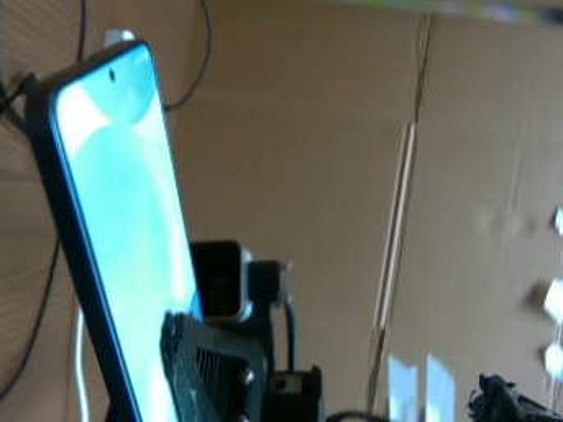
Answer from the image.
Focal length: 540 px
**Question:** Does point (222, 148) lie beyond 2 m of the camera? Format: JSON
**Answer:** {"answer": false}

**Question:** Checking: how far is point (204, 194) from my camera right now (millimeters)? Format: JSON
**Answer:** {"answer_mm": 1024}

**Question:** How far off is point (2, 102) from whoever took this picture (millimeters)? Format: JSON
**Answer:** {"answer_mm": 414}

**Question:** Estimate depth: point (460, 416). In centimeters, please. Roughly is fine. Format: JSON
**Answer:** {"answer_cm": 100}

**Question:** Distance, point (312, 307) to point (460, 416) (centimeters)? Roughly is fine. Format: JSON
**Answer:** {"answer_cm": 33}

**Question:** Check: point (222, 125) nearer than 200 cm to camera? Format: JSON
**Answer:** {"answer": true}

